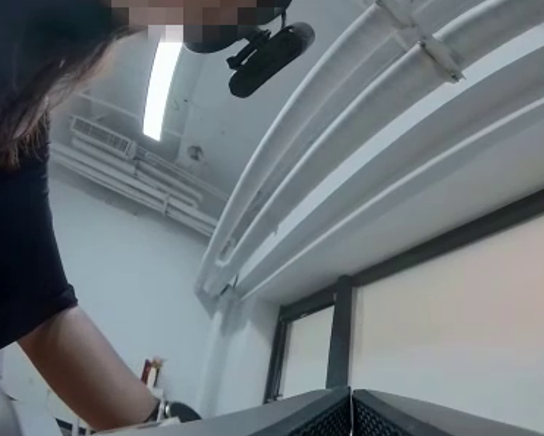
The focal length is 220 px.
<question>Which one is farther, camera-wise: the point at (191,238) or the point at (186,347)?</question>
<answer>The point at (191,238).</answer>
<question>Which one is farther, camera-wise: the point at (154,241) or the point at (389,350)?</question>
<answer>The point at (154,241).</answer>
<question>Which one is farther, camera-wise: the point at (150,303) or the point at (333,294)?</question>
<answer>The point at (150,303).</answer>
